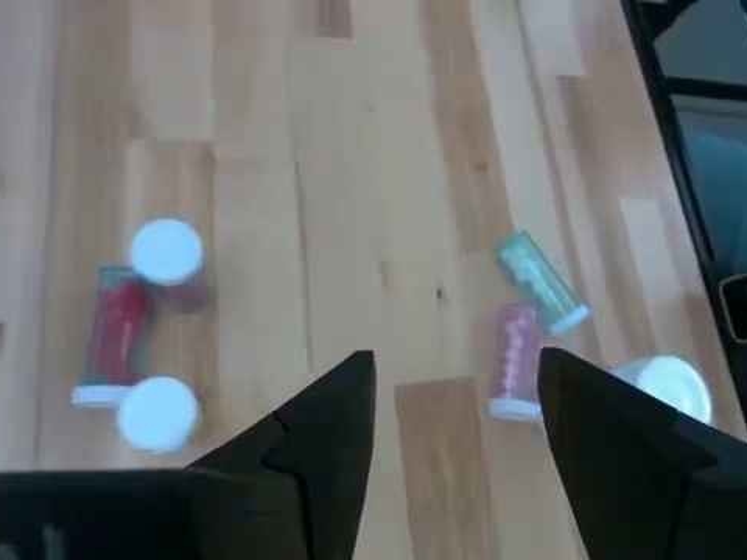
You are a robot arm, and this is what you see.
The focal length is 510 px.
> Once the image is turned upside down by a half-turn rotation, is the pink bottle near (515,405) on the left or right of the white cap near (165,248)?
a) right
b) left
b
> If the white cap near (165,248) were slid right in the camera's view with the gripper held still, would the two get closer?
a) yes
b) no
a
> Would the pink bottle near (515,405) mostly fit inside a crop of the image's left half?
a) yes
b) no
b
> Ranking the objects by how close they appear to the image's bottom edge, closest first, does the pink bottle near (515,405) rank above the white cap near (165,248)?
a) yes
b) no
a
